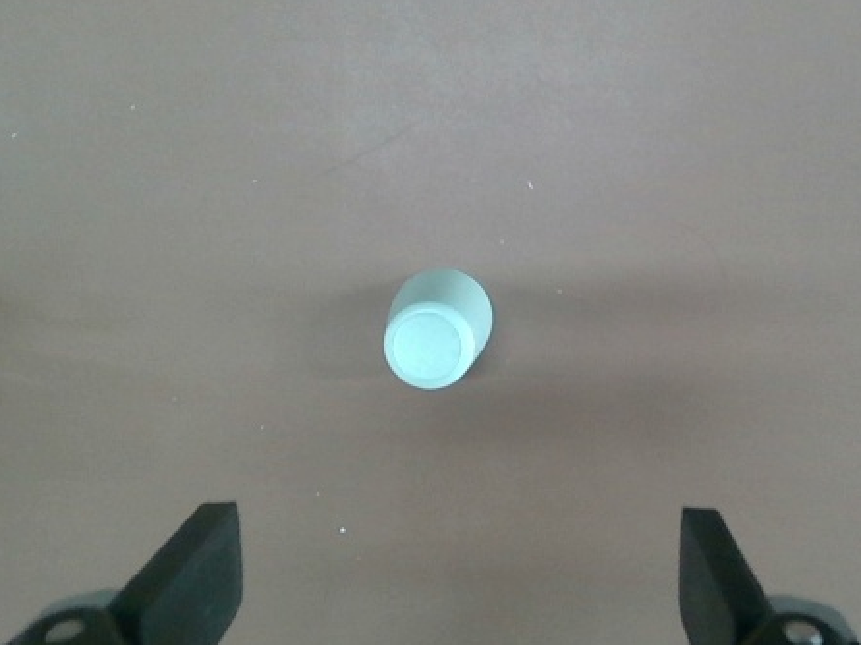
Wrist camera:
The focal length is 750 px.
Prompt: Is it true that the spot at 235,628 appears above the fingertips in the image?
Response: No.

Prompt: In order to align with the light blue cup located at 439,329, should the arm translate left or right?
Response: Should be left.

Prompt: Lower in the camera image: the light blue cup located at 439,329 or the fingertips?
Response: In the camera image, the fingertips appear lower than the light blue cup located at 439,329.

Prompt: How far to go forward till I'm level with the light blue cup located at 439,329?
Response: 0.292 meters.

